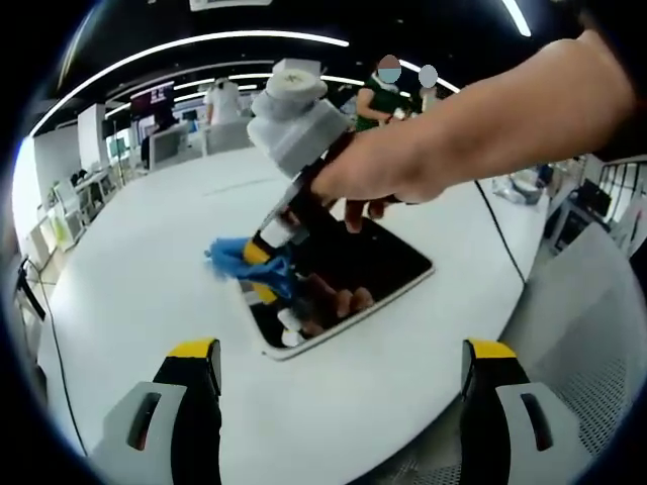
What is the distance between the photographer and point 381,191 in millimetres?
140

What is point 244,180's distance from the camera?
1.709 ft

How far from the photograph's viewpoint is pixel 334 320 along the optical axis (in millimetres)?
196

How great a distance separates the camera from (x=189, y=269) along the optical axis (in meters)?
0.24

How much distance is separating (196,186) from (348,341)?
58.1cm

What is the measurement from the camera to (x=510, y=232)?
0.38m

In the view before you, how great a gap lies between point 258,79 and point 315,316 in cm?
685.6

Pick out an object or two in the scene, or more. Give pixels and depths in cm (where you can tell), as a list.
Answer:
- mesh chair (596, 333)
- white table (152, 263): 24.0 cm
- blue cleaning cloth (240, 262): 23.0 cm
- dark rectangular mirror (349, 278)

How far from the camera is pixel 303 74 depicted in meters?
0.12

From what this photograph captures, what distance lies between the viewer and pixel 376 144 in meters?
0.13

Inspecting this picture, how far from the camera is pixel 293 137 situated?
0.14m

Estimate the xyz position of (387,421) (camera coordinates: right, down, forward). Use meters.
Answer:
(0.039, 0.133, 0.120)

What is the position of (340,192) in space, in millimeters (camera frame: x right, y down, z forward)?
(3, -39, 150)

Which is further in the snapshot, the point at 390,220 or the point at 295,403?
the point at 390,220

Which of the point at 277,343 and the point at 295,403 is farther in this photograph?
the point at 277,343

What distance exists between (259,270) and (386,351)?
156mm

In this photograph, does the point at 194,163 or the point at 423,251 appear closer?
the point at 423,251

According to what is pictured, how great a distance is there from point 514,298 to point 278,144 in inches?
13.40
